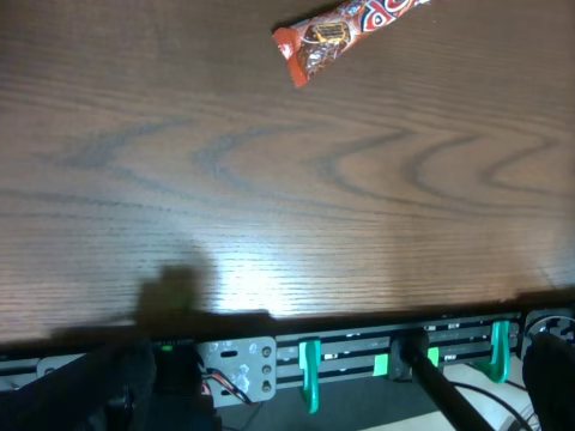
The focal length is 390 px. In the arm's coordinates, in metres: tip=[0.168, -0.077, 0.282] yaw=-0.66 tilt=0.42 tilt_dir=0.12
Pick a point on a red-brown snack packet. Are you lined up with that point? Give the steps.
Red-brown snack packet: at (313, 42)
Where the gripper would land: (242, 203)
Gap right in the image ~ 0.064 m
Gap up in the image ~ 0.146 m
Image right, in the arm's axes = (cos(yaw), sin(yaw)) = (cos(-0.66), sin(-0.66)) = (0.790, -0.613)
Image up, in the arm's axes = (-sin(yaw), cos(yaw)) = (0.613, 0.790)
Move = gap right * image right + gap up * image up = 0.064 * (0.790, -0.613) + 0.146 * (0.613, 0.790) = (0.140, 0.076) m
New position = tip + move = (0.168, -0.077) + (0.140, 0.076) = (0.308, -0.001) m
Length of the move = sqrt(0.140**2 + 0.076**2) = 0.159 m
Lined up (within 0.02 m)? 0.159 >= 0.02, so no
